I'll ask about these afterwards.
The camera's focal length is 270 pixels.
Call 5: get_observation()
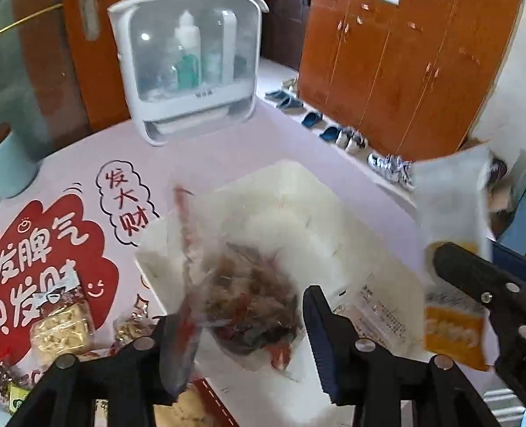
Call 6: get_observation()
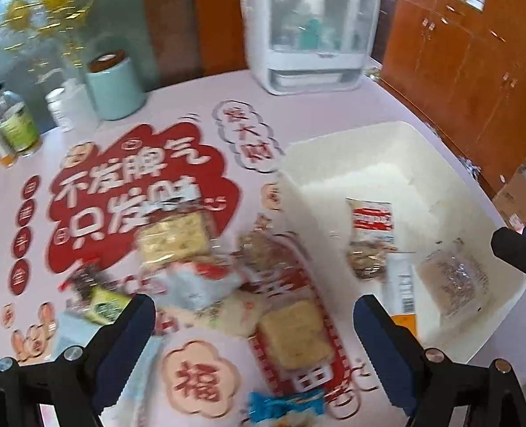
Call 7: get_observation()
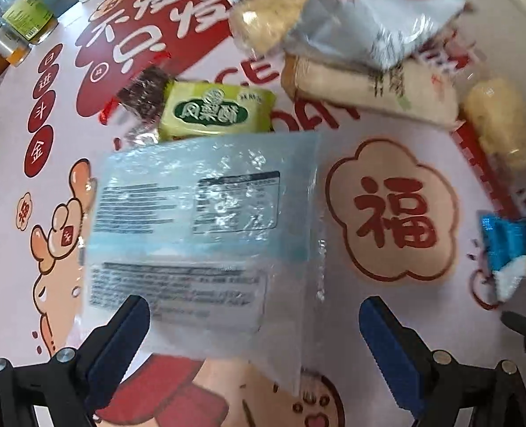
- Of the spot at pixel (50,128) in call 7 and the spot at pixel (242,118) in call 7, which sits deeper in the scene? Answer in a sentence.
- Measured from the camera, the farther of the spot at pixel (50,128) in call 7 and the spot at pixel (242,118) in call 7 is the spot at pixel (50,128) in call 7.
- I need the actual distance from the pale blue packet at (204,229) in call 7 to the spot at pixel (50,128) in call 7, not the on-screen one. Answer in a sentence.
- Between the pale blue packet at (204,229) in call 7 and the spot at pixel (50,128) in call 7, the distance is 237mm.
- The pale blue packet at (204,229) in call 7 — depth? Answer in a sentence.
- The z-distance from the camera to the pale blue packet at (204,229) in call 7 is 120mm.
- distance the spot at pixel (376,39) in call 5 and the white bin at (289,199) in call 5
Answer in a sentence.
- The direct distance between the spot at pixel (376,39) in call 5 and the white bin at (289,199) in call 5 works out to 1593mm.
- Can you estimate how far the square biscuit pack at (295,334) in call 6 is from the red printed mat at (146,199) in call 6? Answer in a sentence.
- The red printed mat at (146,199) in call 6 and the square biscuit pack at (295,334) in call 6 sit about 278mm from each other.
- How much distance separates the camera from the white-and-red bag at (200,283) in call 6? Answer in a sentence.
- The depth of the white-and-red bag at (200,283) in call 6 is 232mm.
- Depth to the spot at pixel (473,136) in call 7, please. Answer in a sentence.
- Looking through the camera, the spot at pixel (473,136) in call 7 is about 140mm away.
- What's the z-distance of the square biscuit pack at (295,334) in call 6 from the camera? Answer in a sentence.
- Measured from the camera, the square biscuit pack at (295,334) in call 6 is 252mm away.
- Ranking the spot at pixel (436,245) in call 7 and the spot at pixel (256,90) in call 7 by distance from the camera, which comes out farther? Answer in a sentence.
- Comparing the spot at pixel (436,245) in call 7 with the spot at pixel (256,90) in call 7, the object at greater depth is the spot at pixel (256,90) in call 7.
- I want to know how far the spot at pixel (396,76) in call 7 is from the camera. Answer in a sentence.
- The spot at pixel (396,76) in call 7 is at a depth of 147mm.
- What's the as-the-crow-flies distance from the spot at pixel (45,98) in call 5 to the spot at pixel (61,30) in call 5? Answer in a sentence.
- The direct distance between the spot at pixel (45,98) in call 5 and the spot at pixel (61,30) in call 5 works out to 163mm.
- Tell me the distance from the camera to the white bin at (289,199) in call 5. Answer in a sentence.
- The camera sees the white bin at (289,199) in call 5 at a depth of 406mm.
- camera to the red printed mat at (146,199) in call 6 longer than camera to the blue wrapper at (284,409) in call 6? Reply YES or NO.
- YES
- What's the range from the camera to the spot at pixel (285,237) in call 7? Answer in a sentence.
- Along the camera's viewing axis, the spot at pixel (285,237) in call 7 is 112mm out.
